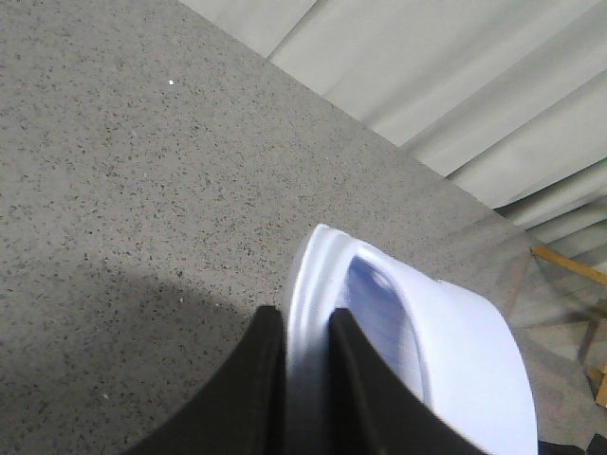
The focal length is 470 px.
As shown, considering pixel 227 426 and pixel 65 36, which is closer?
pixel 227 426

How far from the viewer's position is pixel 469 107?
679 millimetres

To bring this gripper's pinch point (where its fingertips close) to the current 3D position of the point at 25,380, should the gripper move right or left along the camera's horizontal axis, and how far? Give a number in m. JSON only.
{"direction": "left", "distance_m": 0.133}

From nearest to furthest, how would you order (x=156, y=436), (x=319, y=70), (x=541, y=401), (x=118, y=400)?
(x=156, y=436), (x=118, y=400), (x=319, y=70), (x=541, y=401)

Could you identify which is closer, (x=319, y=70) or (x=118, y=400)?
(x=118, y=400)

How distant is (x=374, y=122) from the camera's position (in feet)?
2.157

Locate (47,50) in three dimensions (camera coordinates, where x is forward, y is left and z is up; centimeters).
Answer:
(32.6, 17.7, 10.9)

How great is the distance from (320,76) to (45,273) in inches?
15.88

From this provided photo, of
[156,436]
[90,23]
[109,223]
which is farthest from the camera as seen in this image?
[90,23]

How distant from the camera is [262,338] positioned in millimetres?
93

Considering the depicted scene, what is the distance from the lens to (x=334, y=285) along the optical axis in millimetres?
113

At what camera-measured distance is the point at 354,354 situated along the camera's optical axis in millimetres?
89

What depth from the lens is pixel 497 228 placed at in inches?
33.58

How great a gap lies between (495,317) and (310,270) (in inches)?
3.48

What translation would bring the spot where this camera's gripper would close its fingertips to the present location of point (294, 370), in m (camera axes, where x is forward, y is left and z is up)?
(-0.020, 0.002, 0.000)

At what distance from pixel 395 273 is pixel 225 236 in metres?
0.239

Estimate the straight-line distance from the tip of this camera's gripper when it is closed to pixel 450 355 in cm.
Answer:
4.6

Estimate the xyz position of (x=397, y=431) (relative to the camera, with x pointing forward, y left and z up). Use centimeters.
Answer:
(6.7, -1.3, -3.2)

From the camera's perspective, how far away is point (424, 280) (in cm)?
15.0

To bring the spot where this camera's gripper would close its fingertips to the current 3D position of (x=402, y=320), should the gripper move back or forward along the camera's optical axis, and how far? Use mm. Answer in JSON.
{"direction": "forward", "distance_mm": 30}

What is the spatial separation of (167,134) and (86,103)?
0.062 meters

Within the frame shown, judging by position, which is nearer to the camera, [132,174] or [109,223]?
[109,223]

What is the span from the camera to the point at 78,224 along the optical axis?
0.926 feet

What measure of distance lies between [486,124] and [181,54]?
1.476 feet

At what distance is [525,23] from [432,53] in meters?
0.107

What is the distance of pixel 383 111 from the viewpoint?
25.42 inches

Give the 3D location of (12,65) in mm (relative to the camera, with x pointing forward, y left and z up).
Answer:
(301, 186, 91)
